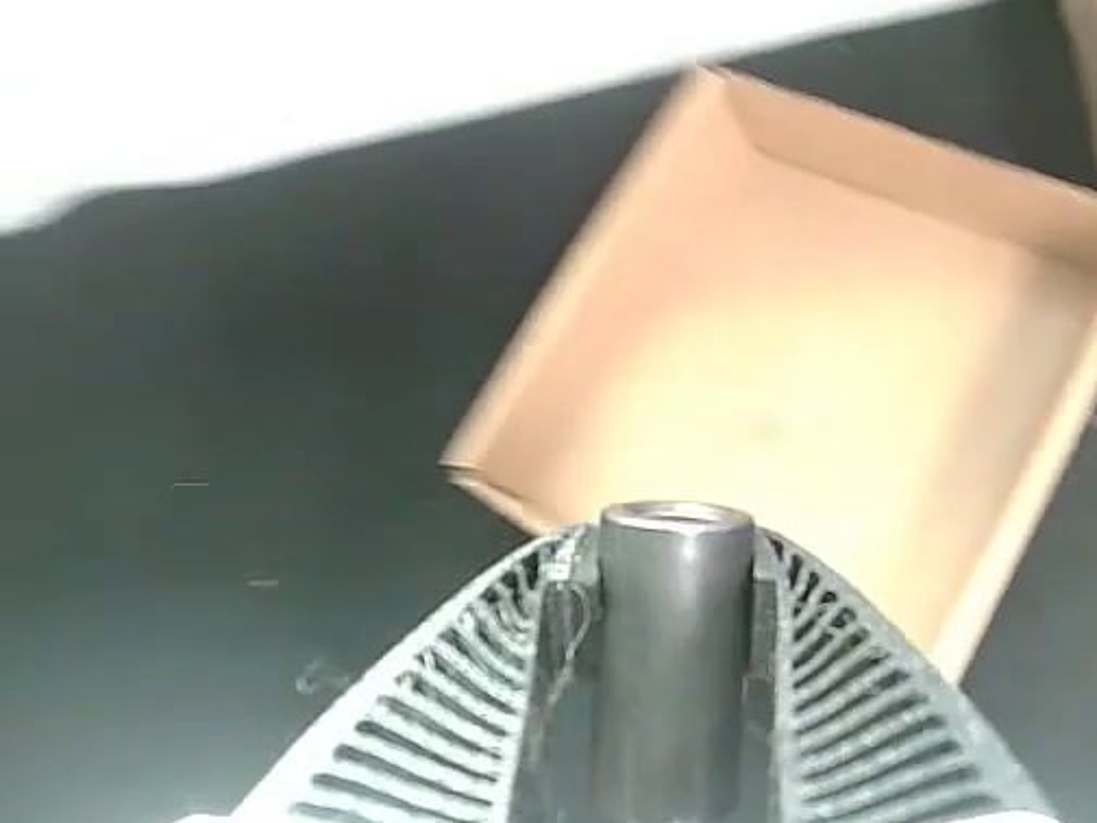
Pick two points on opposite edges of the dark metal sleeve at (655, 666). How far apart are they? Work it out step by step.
Physical size ≈ 1.9 cm
Edges: (601, 666), (749, 666)
Size in the image = 749 - 601 = 148 px
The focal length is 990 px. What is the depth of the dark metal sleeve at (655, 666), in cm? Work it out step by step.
Depth = focal length × physical size / size in the image = 990 × 1.9 / 148 = 12.7 cm
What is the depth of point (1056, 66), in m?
0.334
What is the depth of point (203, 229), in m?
0.423
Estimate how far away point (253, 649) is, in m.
0.357
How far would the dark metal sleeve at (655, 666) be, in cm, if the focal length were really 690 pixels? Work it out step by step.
Depth = focal length × physical size / size in the image = 690 × 1.9 / 148 = 8.9 cm
